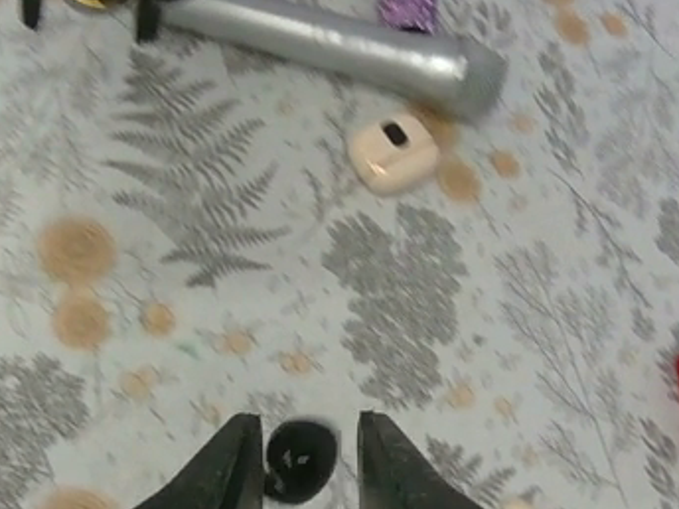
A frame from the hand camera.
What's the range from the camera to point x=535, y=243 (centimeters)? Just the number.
54.6
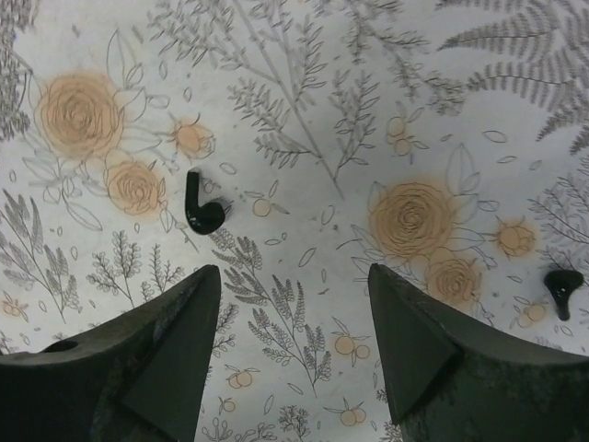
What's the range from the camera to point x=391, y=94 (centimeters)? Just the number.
19.1
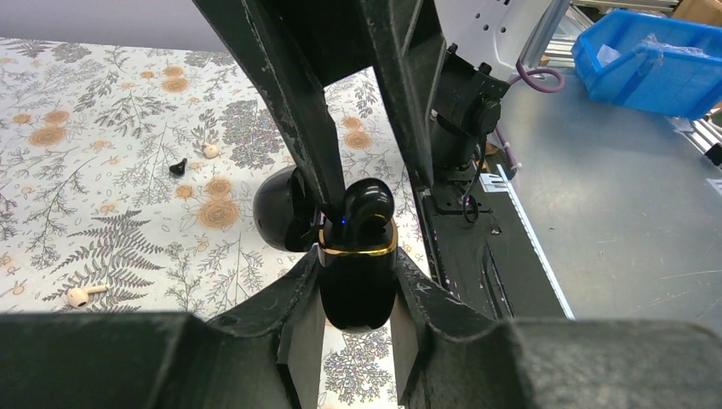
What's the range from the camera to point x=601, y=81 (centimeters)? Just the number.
65.1
